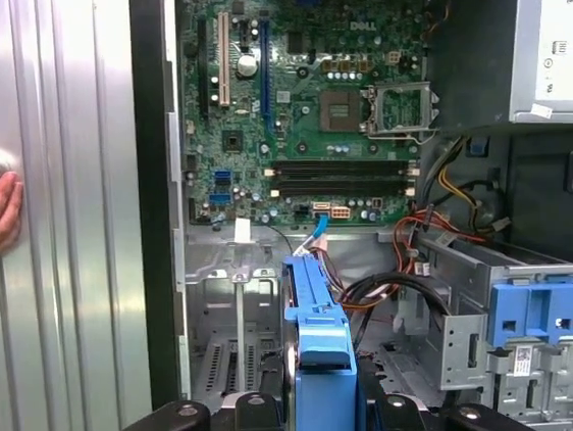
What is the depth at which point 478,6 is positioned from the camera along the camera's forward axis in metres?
0.33

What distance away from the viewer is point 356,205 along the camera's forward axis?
1.425 feet

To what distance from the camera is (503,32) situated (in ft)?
0.98

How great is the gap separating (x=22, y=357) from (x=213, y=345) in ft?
0.70

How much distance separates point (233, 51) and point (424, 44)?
0.20 metres

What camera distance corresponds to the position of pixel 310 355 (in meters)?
0.14

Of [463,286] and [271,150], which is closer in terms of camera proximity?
[463,286]

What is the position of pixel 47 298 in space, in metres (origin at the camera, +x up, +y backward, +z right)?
(-0.091, -0.437, -0.263)

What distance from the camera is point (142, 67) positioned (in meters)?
0.25

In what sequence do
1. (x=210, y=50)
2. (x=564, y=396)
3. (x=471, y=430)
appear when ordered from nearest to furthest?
(x=471, y=430), (x=564, y=396), (x=210, y=50)

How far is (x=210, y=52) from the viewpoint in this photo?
15.88 inches

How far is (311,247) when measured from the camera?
43.4 centimetres

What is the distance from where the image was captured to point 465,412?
0.342 ft

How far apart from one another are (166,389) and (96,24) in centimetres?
36.0

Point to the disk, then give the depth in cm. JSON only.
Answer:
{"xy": [318, 324], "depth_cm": 15.0}

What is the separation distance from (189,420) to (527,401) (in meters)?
0.33

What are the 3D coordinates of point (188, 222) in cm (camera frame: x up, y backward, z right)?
(-0.7, -42.6, -10.4)

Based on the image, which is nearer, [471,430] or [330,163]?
[471,430]
